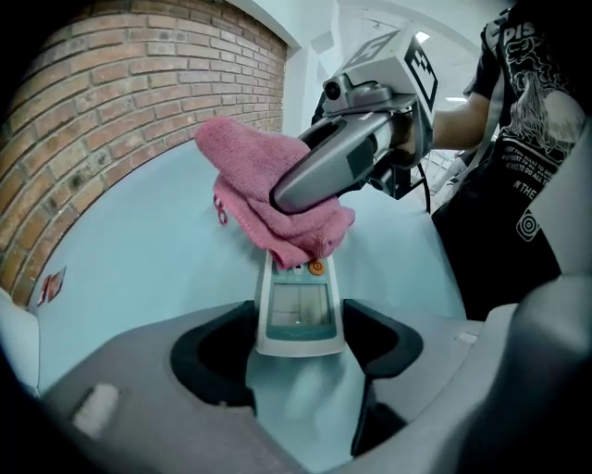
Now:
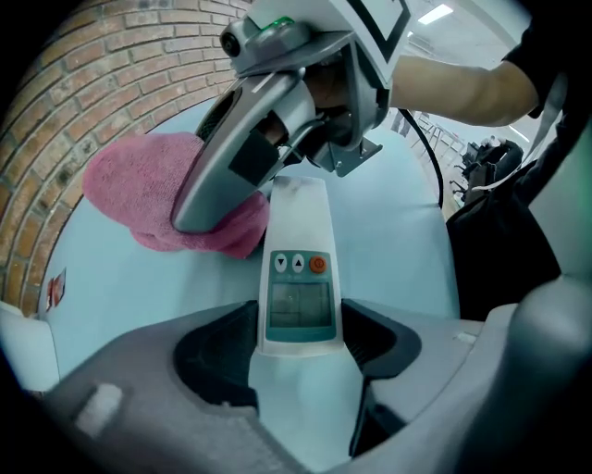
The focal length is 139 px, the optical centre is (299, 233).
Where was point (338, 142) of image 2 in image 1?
moved
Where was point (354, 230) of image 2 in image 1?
[352, 241]
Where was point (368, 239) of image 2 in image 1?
[366, 248]
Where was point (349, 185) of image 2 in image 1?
[345, 203]
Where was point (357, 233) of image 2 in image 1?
[355, 243]
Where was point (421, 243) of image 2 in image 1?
[418, 250]
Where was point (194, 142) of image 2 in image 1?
moved
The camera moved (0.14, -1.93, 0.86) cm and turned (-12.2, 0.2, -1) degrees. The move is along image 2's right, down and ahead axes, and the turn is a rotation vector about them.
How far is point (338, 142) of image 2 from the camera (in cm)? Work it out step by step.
Match in image 1: it moved, so can't triangulate
Depth by eye ≈ 7.4 cm
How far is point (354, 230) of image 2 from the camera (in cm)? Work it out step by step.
Match in image 1: (352, 241)
Lens distortion: small
With the camera's turn undone = (352, 241) rotated by (12.2, -0.2, 1) degrees = (352, 212)
Disparity in y = 212 − 230 = -18 px
Pixels from centre = 212 − 233 = -21 px
Depth = (focal length × move down − pixels from centre × move ahead) ÷ disparity = (139 × (-1.93) − (-21) × 0.86) ÷ (-18) = (-268.27 − (-18.06)) ÷ (-18) = -250.21 ÷ (-18) = 13.9 cm
